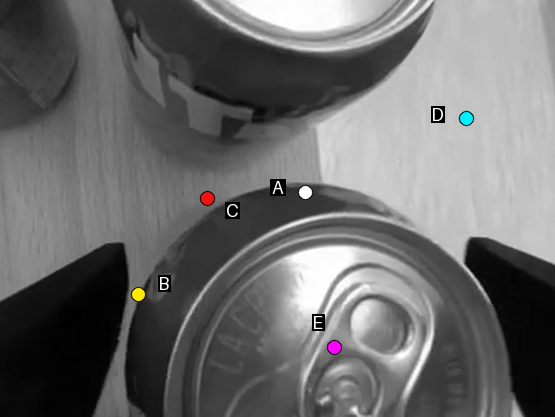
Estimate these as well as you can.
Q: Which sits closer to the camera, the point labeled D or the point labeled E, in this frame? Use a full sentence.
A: Between the point labeled D and the point labeled E, the one closer to the camera is the point labeled E.
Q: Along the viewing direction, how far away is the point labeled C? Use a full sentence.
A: The point labeled C lies at roughly 18.7 centimeters from the camera.
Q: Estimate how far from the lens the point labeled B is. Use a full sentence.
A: The z-distance from the camera to the point labeled B is 17.8 centimeters.
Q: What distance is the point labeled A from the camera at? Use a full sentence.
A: The z-distance from the camera to the point labeled A is 8.4 centimeters.
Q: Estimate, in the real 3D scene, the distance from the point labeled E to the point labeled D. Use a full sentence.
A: A string stretched from the point labeled E to the point labeled D would measure 35.6 centimeters.
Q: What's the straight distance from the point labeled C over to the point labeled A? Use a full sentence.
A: The 3D distance between the point labeled C and the point labeled A comes to 10.9 centimeters.
